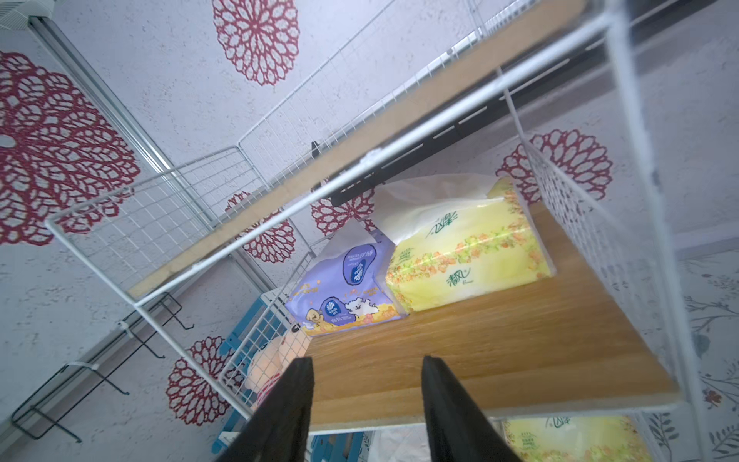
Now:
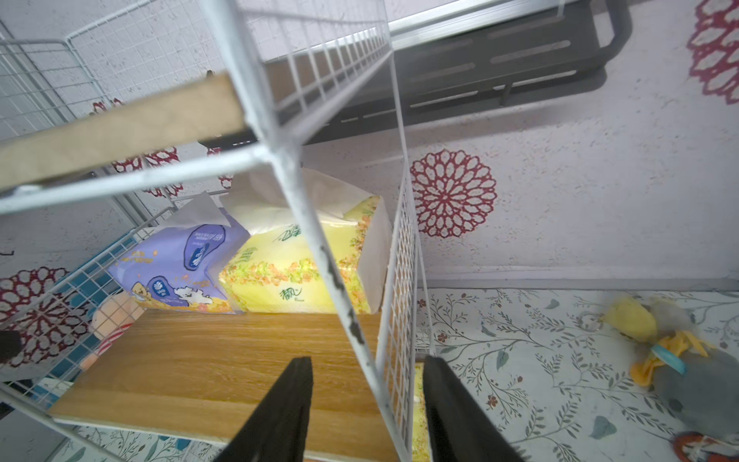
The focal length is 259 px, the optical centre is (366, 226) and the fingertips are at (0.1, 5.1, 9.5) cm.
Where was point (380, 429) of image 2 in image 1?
[633, 365]
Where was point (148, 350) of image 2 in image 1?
[332, 366]
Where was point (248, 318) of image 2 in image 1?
[413, 319]
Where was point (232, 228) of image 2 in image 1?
[378, 243]
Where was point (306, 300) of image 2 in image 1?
[475, 279]
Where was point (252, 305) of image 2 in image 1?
[418, 302]
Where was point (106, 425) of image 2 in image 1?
[325, 427]
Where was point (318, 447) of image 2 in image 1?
[563, 398]
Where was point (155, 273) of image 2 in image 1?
[325, 296]
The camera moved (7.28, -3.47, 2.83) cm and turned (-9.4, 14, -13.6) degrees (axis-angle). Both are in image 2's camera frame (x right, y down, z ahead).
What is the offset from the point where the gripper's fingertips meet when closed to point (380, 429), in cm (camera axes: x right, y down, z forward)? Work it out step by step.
Same point in image 1: (633, 365)
Lens distortion: small
Corrected for the turn = (633, 365) rotated by (9.4, -14, 13.6) degrees = (490, 335)
Disparity in x = 490 - 380 = 110 px
Pixels from centre = 490 - 366 = 124 px
Depth = (focal length * move right - pixels from centre * move ahead) / disparity = (259 * 7.28 - 124 * 2.83) / 110 = (1885.52 - 350.92) / 110 = 1534.6 / 110 = 14.0 cm
Right of the camera: about 0.8 cm
Down from the camera: about 10.2 cm
Offset = (right, down, depth) - fingertips = (0.8, 10.2, 14.0) - (0.1, 5.1, 9.5) = (0.7, 5.1, 4.5) cm
Between the fingers? no
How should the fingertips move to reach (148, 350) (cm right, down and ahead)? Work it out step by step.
Same point in image 1: (332, 366)
Lens distortion: small
Corrected for the turn = (332, 366) rotated by (9.4, -14, 13.6) degrees = (241, 305)
Disparity in x = 241 - 148 = 93 px
Pixels from centre = 241 - 366 = -125 px
Depth = (focal length * move right - pixels from centre * move ahead) / disparity = (259 * 7.28 - (-125) * 2.83) / 93 = (1885.52 - (-353.75)) / 93 = 2239.27 / 93 = 24.1 cm
Right of the camera: about -20.4 cm
Down from the camera: about 10.8 cm
Offset = (right, down, depth) - fingertips = (-20.4, 10.8, 24.1) - (0.1, 5.1, 9.5) = (-20.5, 5.7, 14.6) cm
Between the fingers? no
